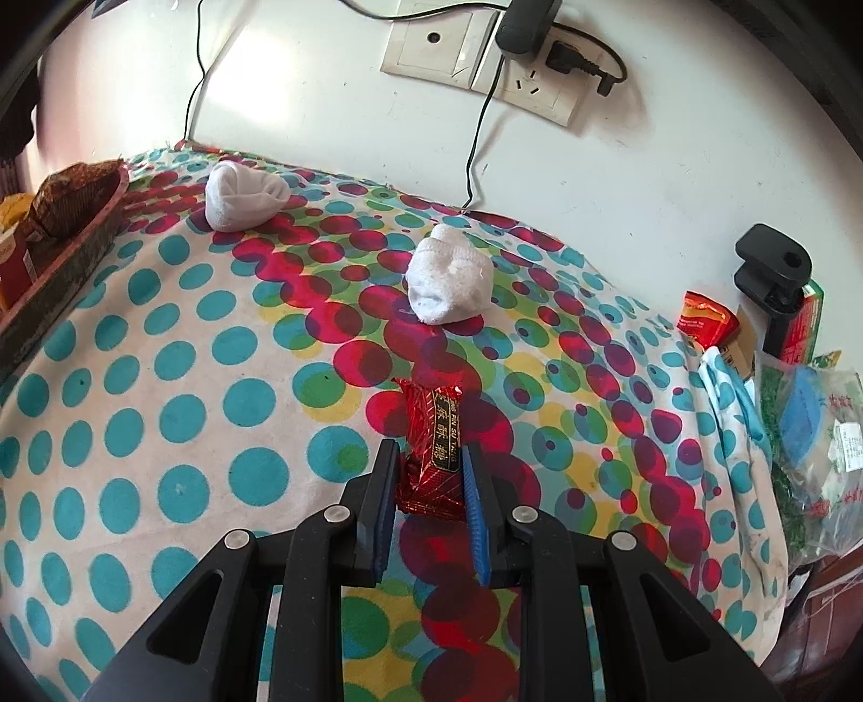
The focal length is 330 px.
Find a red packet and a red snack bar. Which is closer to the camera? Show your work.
Red packet: pixel (704, 319), depth ~ 26.2 cm
Red snack bar: pixel (434, 448), depth ~ 11.0 cm
Compare the depths: 11.0 < 26.2
Answer: red snack bar
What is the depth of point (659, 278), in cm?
26.8
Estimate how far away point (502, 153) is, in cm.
24.1
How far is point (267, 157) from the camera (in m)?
0.294
